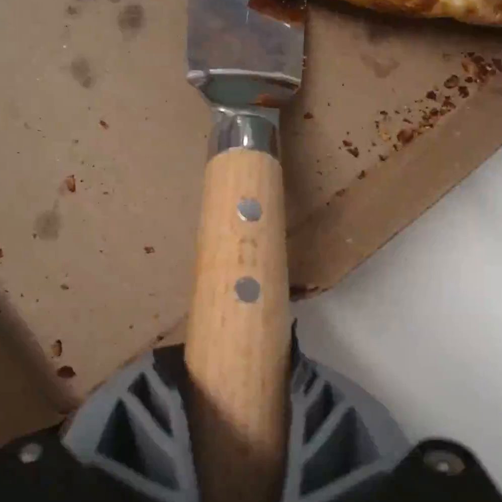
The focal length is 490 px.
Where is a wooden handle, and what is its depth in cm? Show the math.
Position in the image: (239, 312)
Edges: (192, 384), (287, 386)
Apparent size = √((287 − 192)² + (386 − 384)²) = 95 px
Actual size ≈ 1.9 cm
Depth = focal length × actual size ÷ apparent size = 490 × 1.9 ÷ 95 = 9.8 cm
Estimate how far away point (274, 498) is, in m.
0.085
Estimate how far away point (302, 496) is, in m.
0.067
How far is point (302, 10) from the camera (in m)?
0.187
